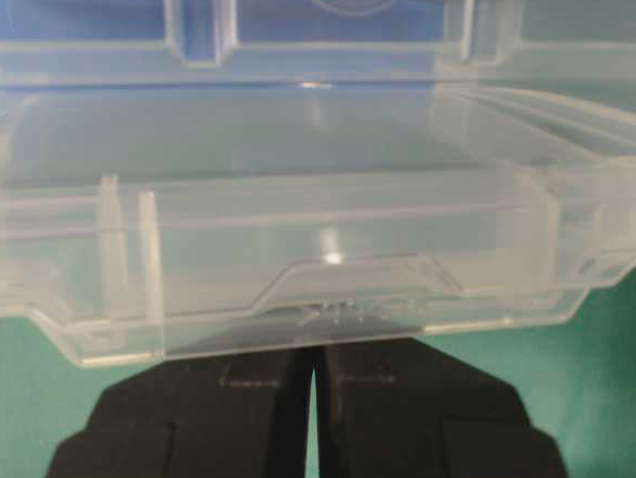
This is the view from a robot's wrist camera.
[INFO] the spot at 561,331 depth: 0.325 metres
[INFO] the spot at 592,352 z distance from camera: 0.331 metres
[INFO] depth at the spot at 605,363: 0.333 metres
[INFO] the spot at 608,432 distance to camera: 0.344 metres
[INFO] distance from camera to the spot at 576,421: 0.340 metres
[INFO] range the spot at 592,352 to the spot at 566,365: 0.014 metres
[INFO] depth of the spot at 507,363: 0.323 metres
